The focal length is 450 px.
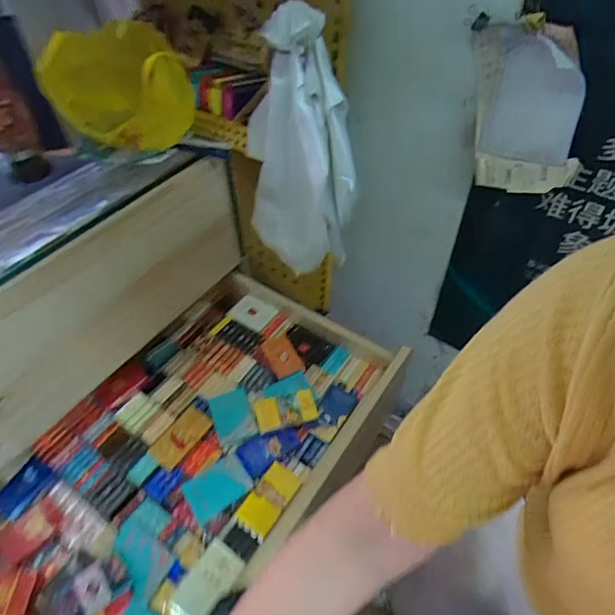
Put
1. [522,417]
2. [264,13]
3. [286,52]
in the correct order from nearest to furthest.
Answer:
[522,417], [286,52], [264,13]

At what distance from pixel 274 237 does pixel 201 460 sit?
15.12 inches

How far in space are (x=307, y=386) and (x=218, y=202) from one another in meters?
0.373

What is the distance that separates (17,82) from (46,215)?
219mm

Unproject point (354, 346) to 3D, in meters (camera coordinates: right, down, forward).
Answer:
(0.091, 0.074, 0.873)

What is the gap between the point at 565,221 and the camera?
711 mm

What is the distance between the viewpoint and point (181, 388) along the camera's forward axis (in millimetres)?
846

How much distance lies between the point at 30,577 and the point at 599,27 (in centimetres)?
101.2

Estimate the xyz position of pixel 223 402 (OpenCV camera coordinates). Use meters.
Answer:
(-0.148, 0.168, 0.808)

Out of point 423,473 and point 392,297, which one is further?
point 392,297

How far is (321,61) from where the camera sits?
0.595 meters

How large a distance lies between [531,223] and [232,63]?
0.568 m

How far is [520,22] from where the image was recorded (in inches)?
21.79

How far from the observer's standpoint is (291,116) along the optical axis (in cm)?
63.6

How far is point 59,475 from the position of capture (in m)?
0.751

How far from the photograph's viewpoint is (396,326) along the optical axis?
1.140 m

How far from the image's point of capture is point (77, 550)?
0.680 meters

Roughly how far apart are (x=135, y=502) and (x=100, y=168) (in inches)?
21.08

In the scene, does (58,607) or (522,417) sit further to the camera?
(58,607)

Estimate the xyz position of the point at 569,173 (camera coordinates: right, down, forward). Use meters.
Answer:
(0.374, -0.191, 0.639)

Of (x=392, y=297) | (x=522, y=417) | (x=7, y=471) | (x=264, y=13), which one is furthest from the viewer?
(x=392, y=297)

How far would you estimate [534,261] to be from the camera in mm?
785

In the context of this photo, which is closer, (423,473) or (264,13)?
(423,473)
